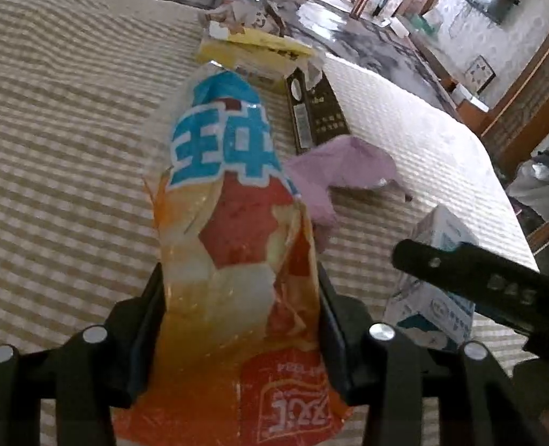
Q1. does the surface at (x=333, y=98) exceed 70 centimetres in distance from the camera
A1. no

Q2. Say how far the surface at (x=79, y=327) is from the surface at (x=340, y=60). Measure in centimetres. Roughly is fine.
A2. about 44 centimetres

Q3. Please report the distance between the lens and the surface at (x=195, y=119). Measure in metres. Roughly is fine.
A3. about 0.10 metres

